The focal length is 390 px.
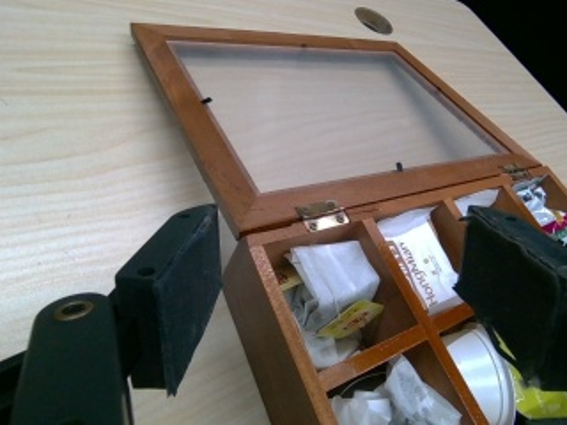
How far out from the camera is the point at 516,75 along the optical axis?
499 mm

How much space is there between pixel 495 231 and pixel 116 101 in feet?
0.769

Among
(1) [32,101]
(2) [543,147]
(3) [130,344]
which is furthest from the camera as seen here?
(2) [543,147]

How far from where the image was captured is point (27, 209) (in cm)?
19.3

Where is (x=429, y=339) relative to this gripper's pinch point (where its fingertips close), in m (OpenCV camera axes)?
(0.047, 0.048, 0.052)

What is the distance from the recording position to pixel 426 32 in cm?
47.1

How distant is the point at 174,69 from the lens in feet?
0.805

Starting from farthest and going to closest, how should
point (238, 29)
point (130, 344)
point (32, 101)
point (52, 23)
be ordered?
point (238, 29), point (52, 23), point (32, 101), point (130, 344)

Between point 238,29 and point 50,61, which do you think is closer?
point 50,61

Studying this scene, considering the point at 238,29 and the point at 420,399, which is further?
the point at 238,29

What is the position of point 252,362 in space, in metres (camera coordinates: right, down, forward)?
(-0.014, 0.070, 0.181)

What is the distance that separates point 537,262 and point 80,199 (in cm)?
20.4

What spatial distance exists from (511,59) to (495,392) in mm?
521

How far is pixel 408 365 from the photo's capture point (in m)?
0.163

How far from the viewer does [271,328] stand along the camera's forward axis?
0.155 metres

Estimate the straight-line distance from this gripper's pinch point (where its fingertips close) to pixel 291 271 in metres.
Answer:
0.076

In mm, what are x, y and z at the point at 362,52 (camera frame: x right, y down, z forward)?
(75, -152, 359)

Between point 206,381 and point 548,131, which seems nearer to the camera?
point 206,381

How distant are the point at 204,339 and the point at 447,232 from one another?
0.479ft

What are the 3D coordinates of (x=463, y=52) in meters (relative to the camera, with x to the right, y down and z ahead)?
(0.232, -0.207, 0.478)

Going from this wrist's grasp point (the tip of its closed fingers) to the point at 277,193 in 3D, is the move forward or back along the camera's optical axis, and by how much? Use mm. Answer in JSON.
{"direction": "forward", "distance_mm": 76}

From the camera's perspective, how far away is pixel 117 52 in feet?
0.892

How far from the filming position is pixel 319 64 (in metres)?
0.323

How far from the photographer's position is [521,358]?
74mm

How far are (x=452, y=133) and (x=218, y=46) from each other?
7.93 inches

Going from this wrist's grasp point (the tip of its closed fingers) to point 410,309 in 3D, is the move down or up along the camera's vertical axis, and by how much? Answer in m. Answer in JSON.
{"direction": "down", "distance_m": 0.036}

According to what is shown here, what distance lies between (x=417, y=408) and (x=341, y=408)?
32 millimetres
